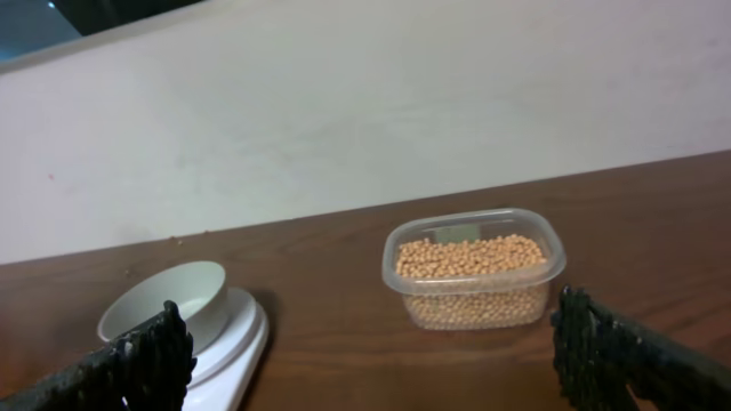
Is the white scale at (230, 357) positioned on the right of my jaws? Nope
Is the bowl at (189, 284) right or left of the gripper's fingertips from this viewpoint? left
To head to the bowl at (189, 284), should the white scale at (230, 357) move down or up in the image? up
